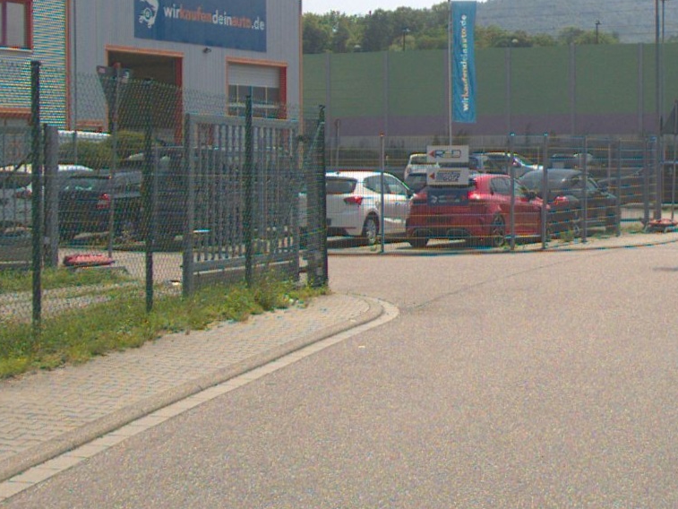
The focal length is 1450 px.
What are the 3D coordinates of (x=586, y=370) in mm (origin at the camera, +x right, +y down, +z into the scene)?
(1829, 822, 10658)

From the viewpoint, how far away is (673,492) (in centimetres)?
679

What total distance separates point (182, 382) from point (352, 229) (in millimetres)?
19265

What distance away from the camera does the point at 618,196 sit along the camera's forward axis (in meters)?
32.1

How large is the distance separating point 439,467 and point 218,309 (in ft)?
22.0

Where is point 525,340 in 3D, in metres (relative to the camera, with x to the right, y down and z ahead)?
(1.59, 0.70, 12.31)

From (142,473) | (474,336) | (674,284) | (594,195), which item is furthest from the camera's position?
(594,195)

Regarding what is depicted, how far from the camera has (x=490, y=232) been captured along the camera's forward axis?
90.8ft

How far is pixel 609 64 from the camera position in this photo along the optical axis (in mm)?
75662

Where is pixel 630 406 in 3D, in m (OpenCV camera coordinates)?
(1.85, 0.92, 9.12)

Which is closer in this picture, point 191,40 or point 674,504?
point 674,504

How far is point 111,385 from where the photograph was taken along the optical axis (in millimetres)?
9545

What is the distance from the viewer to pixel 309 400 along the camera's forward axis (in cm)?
928

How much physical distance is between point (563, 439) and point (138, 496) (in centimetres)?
251

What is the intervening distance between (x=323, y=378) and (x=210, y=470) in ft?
10.1

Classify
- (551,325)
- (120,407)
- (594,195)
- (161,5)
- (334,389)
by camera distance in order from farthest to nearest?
(161,5) → (594,195) → (551,325) → (334,389) → (120,407)

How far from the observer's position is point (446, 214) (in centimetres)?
2784

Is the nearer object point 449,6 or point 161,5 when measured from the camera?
point 161,5

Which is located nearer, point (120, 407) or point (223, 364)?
point (120, 407)

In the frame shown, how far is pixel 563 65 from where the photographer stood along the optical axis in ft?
252

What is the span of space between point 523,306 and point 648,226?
1958 cm

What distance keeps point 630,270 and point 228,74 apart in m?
33.8

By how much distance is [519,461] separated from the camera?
24.5 ft
